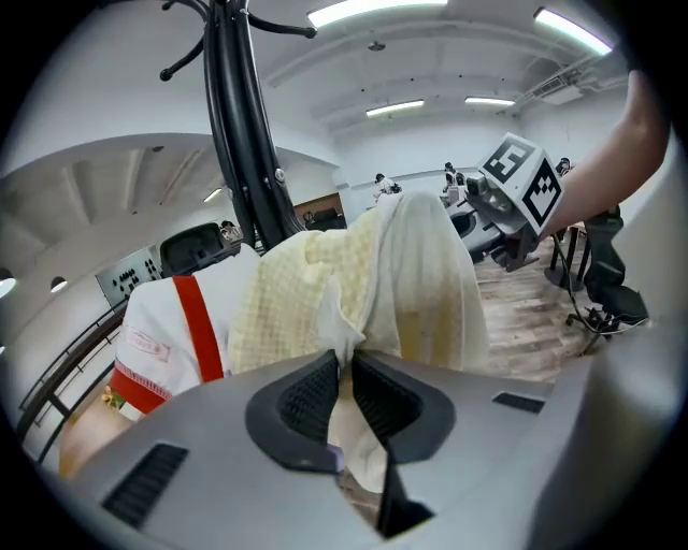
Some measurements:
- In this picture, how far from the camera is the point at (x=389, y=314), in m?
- 0.095 meters, roughly.
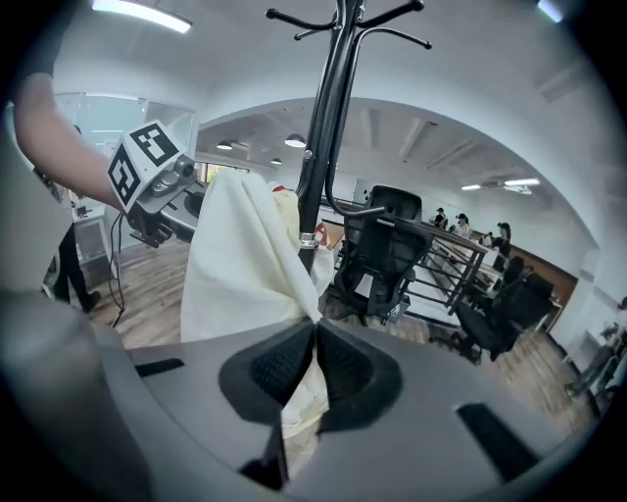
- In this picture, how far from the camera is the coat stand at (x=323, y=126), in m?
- 0.164 meters, roughly.
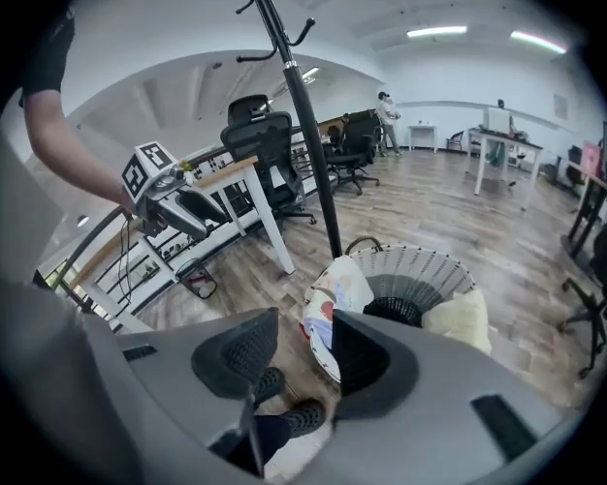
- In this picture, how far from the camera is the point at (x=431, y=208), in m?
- 1.110 meters, roughly.
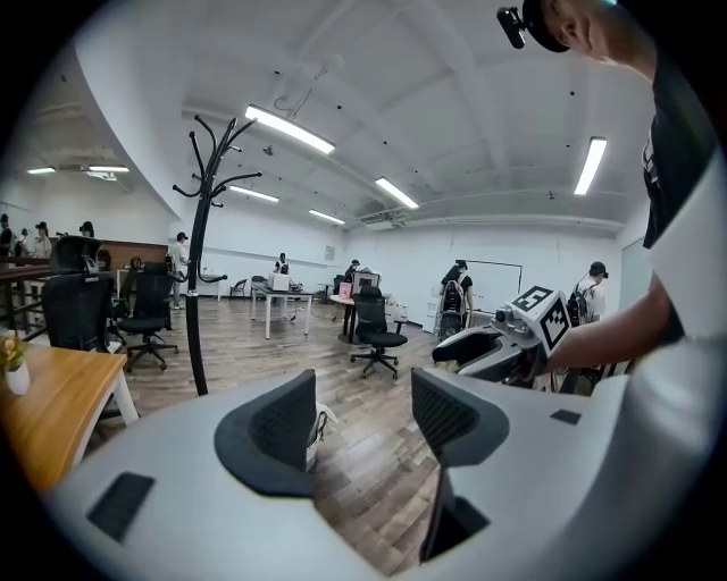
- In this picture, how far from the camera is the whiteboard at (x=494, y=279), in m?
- 2.683 meters, roughly.
